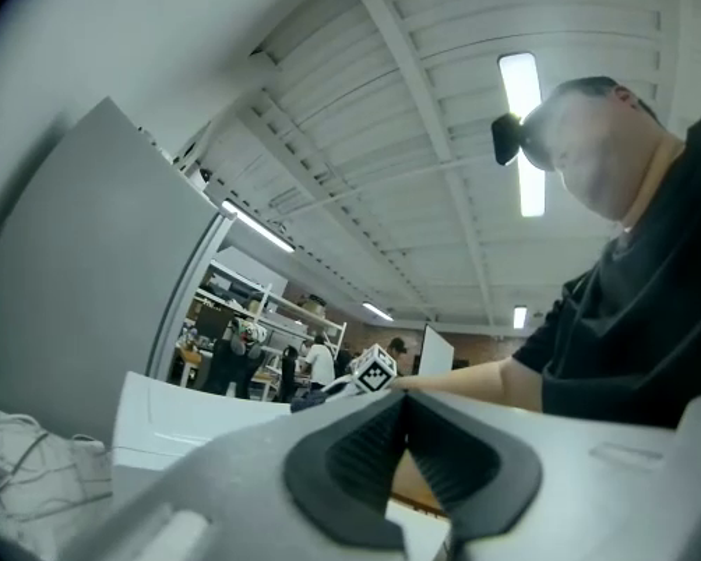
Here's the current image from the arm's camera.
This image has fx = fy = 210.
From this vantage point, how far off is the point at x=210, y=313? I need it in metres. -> 2.32 m
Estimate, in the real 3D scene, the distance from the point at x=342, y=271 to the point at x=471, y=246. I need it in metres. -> 2.61 m
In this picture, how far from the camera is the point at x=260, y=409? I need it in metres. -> 0.46 m
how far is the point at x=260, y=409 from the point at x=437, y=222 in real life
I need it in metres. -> 2.39 m
